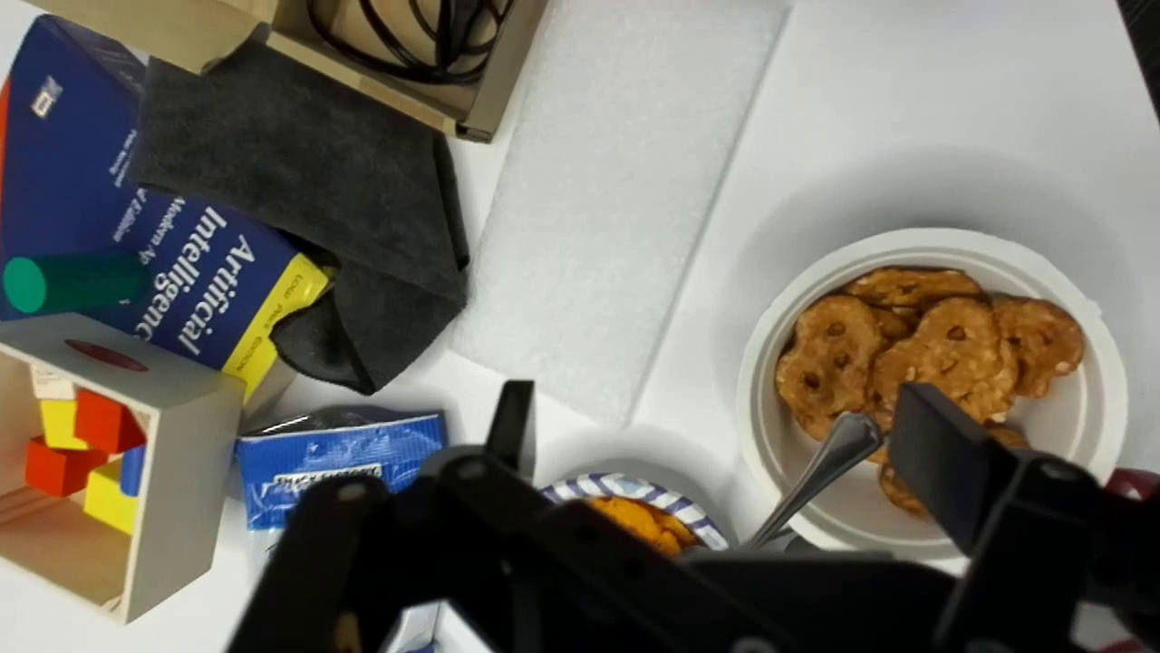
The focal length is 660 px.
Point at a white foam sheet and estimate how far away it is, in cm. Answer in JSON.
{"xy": [626, 181], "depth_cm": 35.5}
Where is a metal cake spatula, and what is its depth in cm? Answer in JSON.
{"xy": [820, 472], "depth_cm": 28.9}
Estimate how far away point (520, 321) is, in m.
0.383
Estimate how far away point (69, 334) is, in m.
0.390
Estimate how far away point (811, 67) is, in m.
0.330
